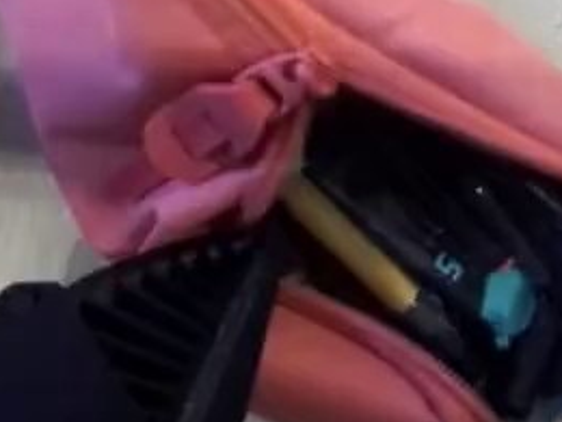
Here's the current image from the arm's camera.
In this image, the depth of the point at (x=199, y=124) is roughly 18cm.
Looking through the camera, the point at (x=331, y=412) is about 19cm away.
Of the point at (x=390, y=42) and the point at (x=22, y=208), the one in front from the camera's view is the point at (x=390, y=42).
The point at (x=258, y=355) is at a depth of 18cm.
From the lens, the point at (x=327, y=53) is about 17cm away.
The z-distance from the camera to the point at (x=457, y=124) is 17cm.
